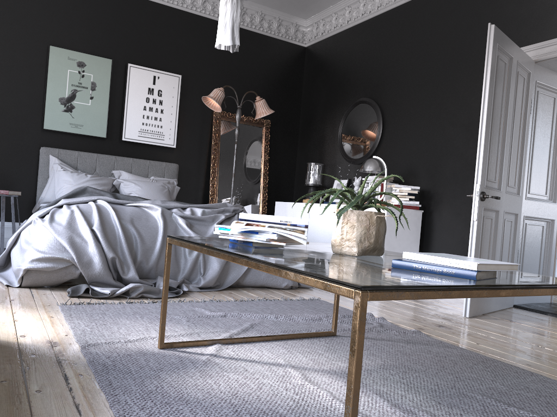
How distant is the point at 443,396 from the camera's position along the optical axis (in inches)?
80.1

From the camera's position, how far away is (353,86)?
692cm

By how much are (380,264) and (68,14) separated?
610cm

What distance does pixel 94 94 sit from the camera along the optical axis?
6.37 m

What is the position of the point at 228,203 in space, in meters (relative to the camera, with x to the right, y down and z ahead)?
(-0.52, -0.15, 4.98)

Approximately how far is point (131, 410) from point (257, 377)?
1.95 feet

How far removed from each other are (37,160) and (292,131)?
12.7 ft

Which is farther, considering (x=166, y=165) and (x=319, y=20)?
(x=319, y=20)

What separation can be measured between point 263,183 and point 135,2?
313 cm

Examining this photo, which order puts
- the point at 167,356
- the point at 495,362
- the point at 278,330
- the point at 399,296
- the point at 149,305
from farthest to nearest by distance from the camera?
the point at 149,305 > the point at 278,330 > the point at 495,362 > the point at 167,356 > the point at 399,296

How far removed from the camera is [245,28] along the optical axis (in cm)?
747

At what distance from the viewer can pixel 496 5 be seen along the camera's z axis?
500 centimetres

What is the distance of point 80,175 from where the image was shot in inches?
229

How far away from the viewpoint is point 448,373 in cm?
235

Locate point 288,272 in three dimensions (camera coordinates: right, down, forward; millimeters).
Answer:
(29, 157, 1399)

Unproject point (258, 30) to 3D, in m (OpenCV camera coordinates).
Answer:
(-0.31, -2.95, 7.57)

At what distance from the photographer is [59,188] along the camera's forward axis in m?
5.72

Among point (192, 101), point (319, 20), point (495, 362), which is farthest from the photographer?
point (319, 20)

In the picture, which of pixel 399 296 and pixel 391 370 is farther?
pixel 391 370

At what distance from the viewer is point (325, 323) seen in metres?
3.22

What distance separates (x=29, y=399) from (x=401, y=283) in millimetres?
1347

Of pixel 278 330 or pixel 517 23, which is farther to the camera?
pixel 517 23

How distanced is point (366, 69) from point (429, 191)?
215cm
